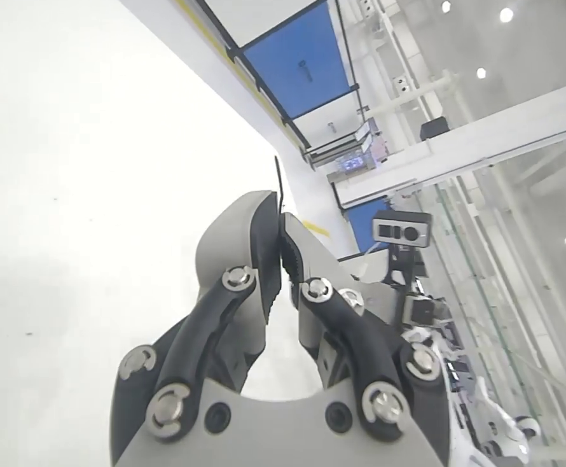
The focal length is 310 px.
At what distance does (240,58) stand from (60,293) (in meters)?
2.78

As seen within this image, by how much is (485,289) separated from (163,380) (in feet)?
20.80

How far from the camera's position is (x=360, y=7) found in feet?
15.57

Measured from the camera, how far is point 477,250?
5.21 m

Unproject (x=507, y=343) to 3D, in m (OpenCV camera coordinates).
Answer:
(3.852, 1.861, 5.056)

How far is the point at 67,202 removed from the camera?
213 mm

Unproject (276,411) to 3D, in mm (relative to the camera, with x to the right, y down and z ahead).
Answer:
(-2, 38, 64)

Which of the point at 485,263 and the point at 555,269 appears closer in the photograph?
the point at 555,269

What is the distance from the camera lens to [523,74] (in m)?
3.61

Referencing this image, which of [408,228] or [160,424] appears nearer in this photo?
[160,424]

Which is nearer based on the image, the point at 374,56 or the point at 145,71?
the point at 145,71

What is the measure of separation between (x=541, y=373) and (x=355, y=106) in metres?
5.09

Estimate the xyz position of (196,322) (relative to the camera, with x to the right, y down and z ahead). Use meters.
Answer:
(-0.023, 0.024, 0.078)

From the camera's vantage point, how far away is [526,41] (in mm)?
3419

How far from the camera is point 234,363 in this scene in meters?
0.09

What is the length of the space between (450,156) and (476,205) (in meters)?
2.10

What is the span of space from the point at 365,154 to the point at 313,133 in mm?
946

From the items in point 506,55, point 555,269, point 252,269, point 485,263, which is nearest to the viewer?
point 252,269

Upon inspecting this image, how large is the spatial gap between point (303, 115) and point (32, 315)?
346.6 centimetres

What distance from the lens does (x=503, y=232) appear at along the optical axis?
16.259 feet

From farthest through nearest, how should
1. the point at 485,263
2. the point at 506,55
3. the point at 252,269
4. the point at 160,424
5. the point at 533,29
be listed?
the point at 485,263 → the point at 506,55 → the point at 533,29 → the point at 252,269 → the point at 160,424

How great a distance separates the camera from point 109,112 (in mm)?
274

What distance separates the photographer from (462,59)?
4446 millimetres
